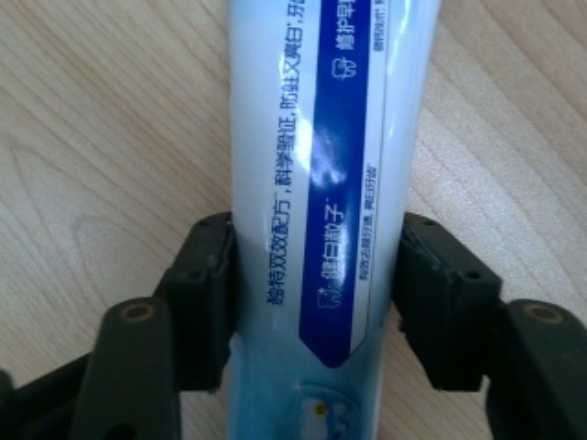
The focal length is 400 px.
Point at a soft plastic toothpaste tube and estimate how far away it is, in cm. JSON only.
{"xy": [329, 55], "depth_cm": 7.2}
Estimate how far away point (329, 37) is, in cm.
7.2
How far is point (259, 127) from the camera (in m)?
0.077
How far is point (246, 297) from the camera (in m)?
0.082
